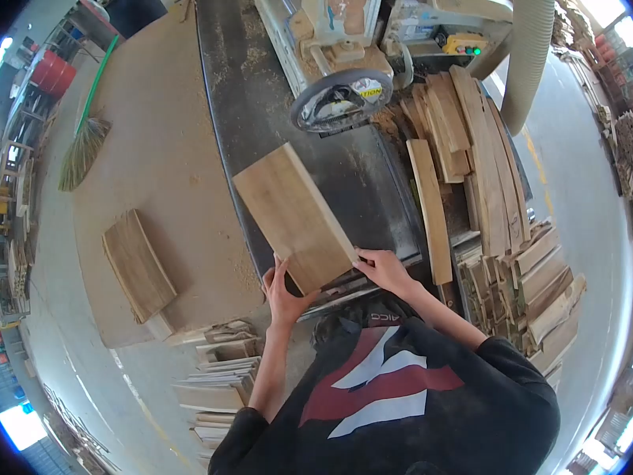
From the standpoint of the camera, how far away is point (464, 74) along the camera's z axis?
17.54 inches

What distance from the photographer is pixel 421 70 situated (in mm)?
584

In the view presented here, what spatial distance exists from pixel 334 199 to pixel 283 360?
1.295ft

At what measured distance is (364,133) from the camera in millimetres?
588

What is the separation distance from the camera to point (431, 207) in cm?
50.9

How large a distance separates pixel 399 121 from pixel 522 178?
0.476 m

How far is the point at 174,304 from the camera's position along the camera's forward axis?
1.997ft

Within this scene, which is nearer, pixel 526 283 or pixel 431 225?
pixel 431 225

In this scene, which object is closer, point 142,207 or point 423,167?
point 423,167

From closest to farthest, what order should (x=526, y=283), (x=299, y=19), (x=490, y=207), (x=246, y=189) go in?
(x=299, y=19) < (x=490, y=207) < (x=246, y=189) < (x=526, y=283)

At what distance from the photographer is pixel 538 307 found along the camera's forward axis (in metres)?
0.640

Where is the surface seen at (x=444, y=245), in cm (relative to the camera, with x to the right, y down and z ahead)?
(29.4, 2.0, 50.9)

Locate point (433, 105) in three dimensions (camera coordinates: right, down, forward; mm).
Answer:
(289, -325, 489)

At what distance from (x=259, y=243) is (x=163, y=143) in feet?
1.559

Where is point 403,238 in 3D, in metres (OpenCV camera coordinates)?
(0.218, 0.003, 0.587)

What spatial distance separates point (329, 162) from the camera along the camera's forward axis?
58.9 centimetres

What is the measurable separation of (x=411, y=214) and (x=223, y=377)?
1.115 metres

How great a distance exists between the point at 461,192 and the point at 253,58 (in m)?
0.742

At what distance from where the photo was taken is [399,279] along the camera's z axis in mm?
480

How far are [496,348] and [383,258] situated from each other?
1.004ft

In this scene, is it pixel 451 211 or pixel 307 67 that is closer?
pixel 307 67

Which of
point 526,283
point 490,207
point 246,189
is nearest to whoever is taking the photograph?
point 490,207

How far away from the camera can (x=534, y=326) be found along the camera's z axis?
62.3 centimetres
